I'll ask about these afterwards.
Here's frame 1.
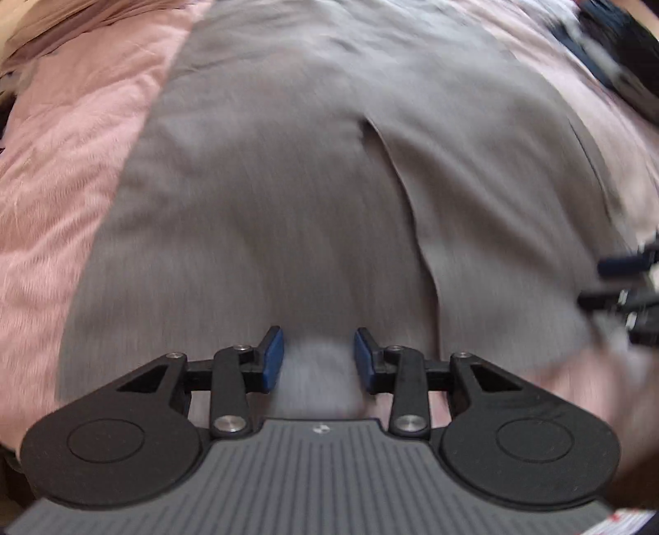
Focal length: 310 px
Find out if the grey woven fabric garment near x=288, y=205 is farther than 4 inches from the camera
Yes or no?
yes
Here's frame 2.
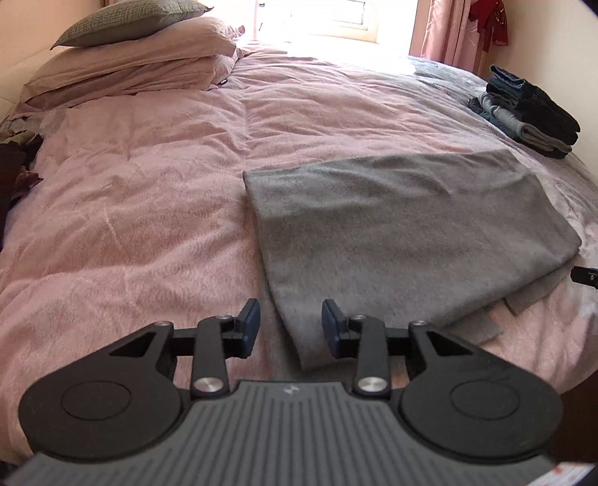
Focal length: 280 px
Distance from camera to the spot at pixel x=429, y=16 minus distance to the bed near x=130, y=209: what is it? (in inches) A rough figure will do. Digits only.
43
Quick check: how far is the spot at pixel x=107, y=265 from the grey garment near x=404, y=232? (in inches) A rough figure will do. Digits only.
11
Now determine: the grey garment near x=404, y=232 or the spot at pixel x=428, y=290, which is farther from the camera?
grey garment near x=404, y=232
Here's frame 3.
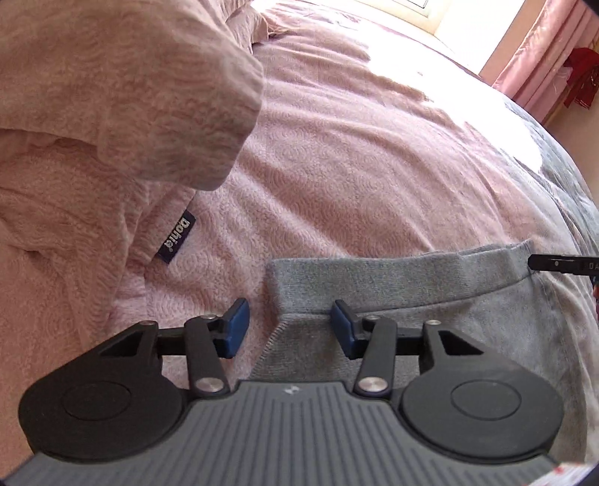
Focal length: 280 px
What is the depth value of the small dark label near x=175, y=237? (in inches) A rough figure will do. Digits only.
6
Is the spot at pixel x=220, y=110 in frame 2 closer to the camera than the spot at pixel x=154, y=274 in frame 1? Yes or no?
no
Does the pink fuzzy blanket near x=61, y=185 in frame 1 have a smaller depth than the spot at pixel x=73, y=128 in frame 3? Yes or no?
no
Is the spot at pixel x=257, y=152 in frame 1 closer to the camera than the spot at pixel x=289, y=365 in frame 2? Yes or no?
no
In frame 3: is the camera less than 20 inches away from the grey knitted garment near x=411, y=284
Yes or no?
yes
